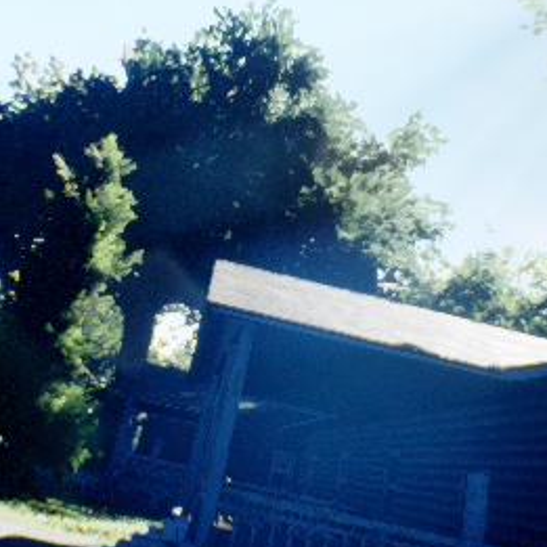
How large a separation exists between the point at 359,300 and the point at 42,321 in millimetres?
14643

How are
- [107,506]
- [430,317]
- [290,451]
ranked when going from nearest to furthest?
[430,317], [107,506], [290,451]

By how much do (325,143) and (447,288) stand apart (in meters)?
16.1

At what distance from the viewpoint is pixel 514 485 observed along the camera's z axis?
11.3 meters

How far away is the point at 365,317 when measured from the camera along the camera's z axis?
39.6 feet

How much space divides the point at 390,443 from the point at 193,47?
155ft

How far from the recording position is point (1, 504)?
67.1 feet

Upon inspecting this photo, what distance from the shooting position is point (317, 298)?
13.1 metres

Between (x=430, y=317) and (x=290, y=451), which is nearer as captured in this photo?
(x=430, y=317)

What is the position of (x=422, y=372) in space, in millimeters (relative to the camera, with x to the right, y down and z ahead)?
(2507, 1621, 11507)

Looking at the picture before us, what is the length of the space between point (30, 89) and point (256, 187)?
22778 mm

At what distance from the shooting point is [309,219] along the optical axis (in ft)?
159

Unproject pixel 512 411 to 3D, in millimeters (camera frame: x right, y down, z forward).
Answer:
(4153, 2362, 11935)

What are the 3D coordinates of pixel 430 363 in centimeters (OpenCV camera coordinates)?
(232, 130, 1007)

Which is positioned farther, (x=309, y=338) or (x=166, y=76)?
(x=166, y=76)

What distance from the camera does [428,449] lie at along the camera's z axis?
50.5 ft

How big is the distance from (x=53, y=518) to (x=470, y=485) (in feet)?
40.8

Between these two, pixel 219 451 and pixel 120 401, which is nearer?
pixel 219 451

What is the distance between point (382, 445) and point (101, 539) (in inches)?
306

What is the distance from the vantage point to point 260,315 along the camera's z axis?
9.73 m

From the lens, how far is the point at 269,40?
2359 inches

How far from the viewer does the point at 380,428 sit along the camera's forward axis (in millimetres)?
19310

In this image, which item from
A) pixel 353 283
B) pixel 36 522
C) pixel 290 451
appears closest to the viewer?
pixel 36 522
